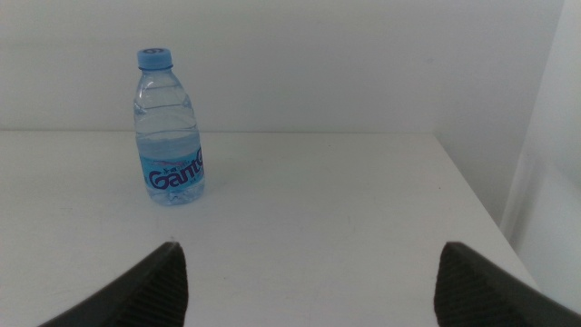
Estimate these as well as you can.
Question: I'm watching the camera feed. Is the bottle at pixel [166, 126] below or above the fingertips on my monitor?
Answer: In the photo, the bottle at pixel [166, 126] is above the fingertips.

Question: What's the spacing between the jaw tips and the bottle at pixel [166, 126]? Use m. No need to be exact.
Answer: Distance is 0.34 meters.

